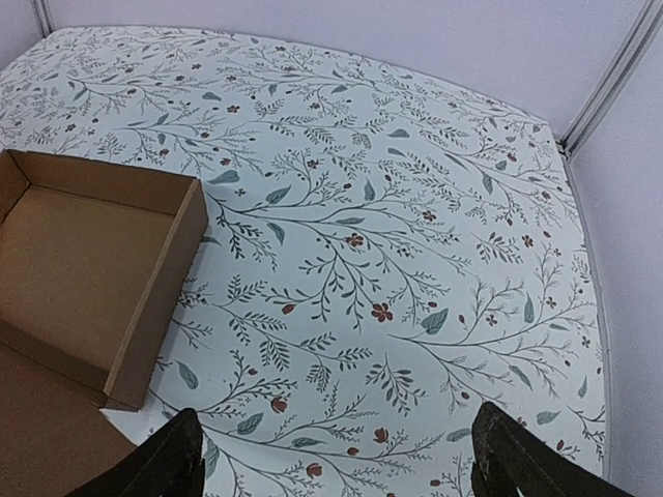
the spot at pixel [107, 272] observed depth: 10.9 in
the spot at pixel [253, 402]/the spot at pixel [194, 270] closer to camera: the spot at pixel [253, 402]
the spot at pixel [355, 434] depth: 9.4 in
the spot at pixel [224, 273] distance from lens: 11.7 in
the spot at pixel [428, 201] observed depth: 14.9 in
direct distance the spot at pixel [428, 201]–the spot at pixel [107, 272]: 13.2 in
